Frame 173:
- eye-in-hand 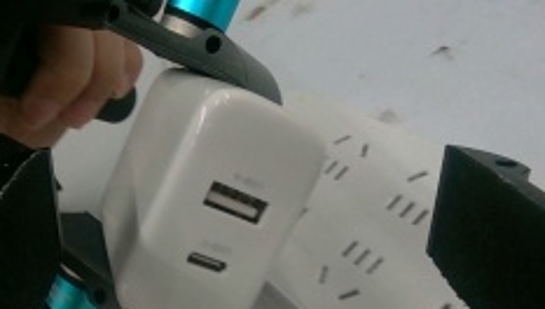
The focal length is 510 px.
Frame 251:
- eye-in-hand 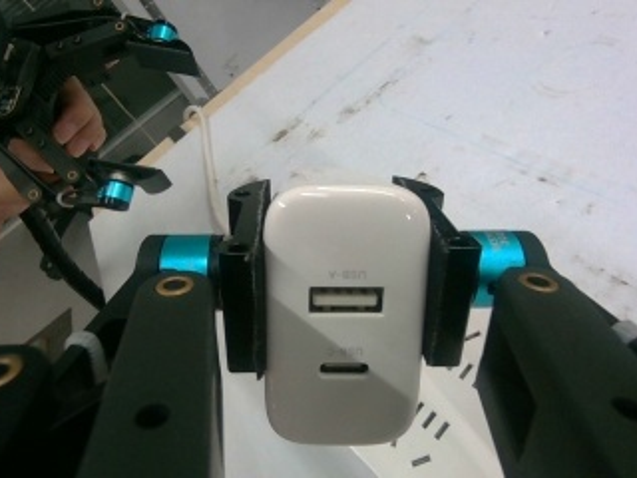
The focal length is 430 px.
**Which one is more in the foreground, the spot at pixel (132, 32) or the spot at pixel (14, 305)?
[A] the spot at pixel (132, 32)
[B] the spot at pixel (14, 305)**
[A] the spot at pixel (132, 32)

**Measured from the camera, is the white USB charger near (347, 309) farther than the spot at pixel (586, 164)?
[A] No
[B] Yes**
[A] No

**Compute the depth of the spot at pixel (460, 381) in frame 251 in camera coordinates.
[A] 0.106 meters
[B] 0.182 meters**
[B] 0.182 meters

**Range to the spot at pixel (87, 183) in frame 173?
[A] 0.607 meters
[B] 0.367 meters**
[B] 0.367 meters

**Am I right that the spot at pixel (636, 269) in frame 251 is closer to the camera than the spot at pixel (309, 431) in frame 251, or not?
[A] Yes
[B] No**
[B] No

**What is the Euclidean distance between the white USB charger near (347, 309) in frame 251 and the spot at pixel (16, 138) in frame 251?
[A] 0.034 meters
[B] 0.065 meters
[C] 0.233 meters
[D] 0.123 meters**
[C] 0.233 meters

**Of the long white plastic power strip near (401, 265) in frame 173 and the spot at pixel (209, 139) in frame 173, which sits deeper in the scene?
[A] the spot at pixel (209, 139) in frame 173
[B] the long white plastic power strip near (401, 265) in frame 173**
[B] the long white plastic power strip near (401, 265) in frame 173

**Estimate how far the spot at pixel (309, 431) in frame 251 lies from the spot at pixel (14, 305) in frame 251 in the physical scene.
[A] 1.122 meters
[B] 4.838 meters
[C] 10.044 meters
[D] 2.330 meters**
[D] 2.330 meters

